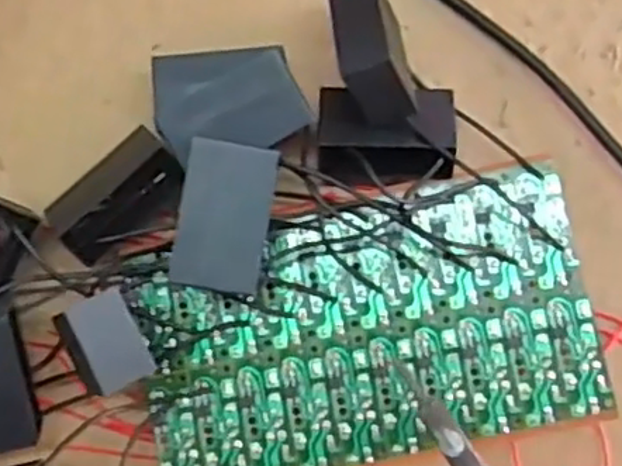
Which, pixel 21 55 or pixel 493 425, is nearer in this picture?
pixel 493 425

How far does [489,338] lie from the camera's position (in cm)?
29.4

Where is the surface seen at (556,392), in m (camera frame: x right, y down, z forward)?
(0.085, 0.055, 0.290)

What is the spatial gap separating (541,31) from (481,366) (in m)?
0.128

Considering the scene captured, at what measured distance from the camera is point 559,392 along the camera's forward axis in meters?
0.290

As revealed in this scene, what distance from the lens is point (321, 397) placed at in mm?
295

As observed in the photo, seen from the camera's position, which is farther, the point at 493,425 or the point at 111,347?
the point at 493,425

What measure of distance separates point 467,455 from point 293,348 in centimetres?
8.7

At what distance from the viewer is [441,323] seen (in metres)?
0.296

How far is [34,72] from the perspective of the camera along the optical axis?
32.4 cm

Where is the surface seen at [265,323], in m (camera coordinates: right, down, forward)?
(-0.016, 0.032, 0.300)

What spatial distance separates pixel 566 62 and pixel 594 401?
0.410ft

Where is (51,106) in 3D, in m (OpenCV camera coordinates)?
(-0.100, -0.049, 0.322)

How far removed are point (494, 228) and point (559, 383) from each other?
58mm

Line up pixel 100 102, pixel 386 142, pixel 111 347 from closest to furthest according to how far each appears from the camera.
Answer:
pixel 111 347, pixel 386 142, pixel 100 102

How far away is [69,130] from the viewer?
32.0 cm

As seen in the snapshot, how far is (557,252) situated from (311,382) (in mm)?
98

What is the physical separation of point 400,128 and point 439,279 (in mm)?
55

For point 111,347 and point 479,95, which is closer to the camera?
point 111,347

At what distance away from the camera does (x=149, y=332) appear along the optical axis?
300mm

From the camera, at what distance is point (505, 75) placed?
12.39 inches

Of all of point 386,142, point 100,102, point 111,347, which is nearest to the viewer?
point 111,347

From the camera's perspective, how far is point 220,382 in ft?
0.979
